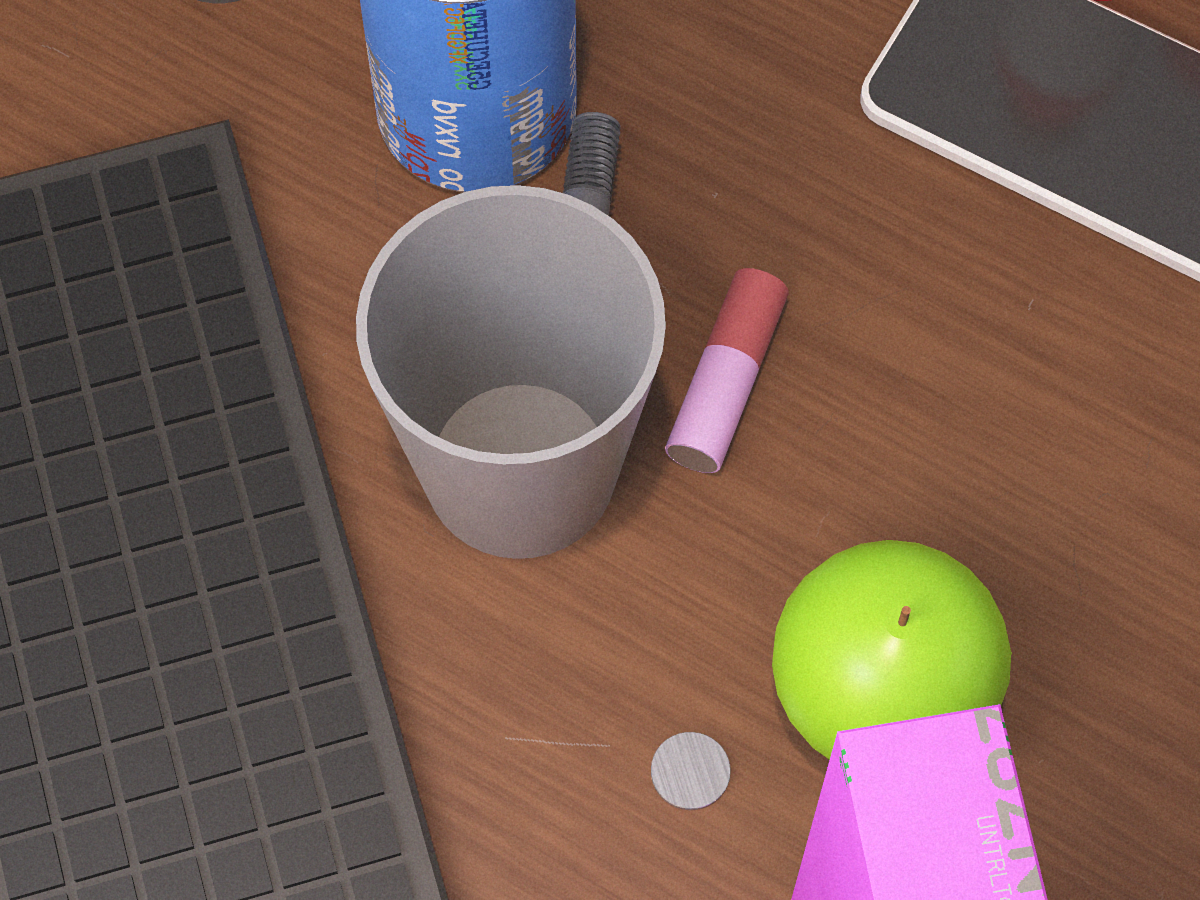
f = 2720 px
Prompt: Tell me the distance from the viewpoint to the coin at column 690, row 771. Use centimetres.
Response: The depth is 80.9 cm.

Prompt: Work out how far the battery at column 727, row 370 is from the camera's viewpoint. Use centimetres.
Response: 84.3 cm from the camera.

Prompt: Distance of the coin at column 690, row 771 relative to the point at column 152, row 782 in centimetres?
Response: Straight line: 15.8 cm.

